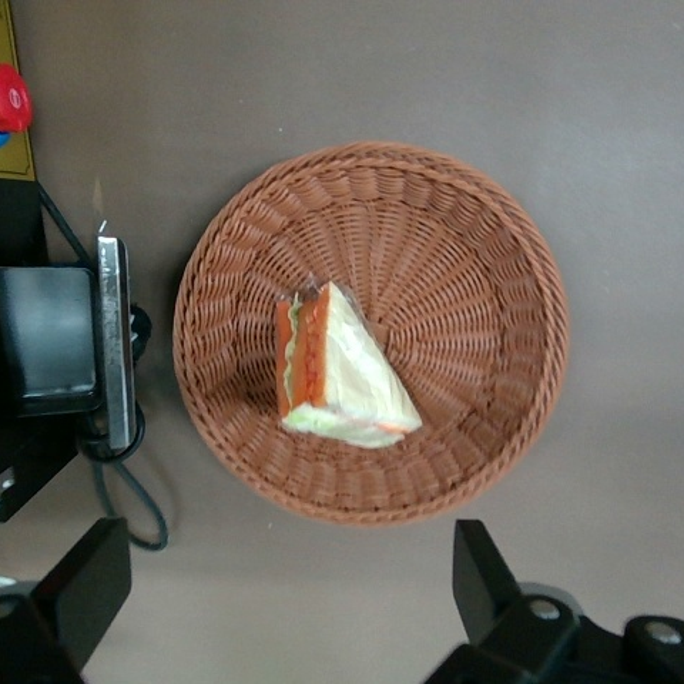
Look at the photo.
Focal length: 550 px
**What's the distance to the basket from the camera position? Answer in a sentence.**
It's 436 mm away.

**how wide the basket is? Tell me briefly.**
Approximately 289 mm.

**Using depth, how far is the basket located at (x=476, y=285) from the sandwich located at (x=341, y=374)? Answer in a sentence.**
That's roughly 146 mm.

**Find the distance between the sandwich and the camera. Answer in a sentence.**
Its depth is about 362 mm.

